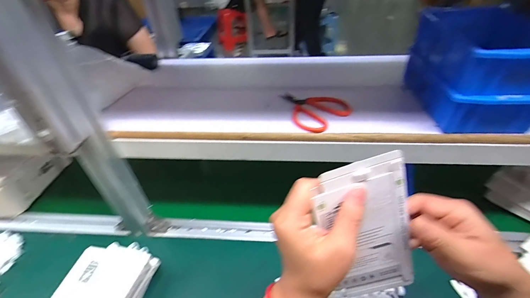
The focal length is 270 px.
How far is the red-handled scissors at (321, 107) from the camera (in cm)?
46.2
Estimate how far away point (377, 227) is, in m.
0.27
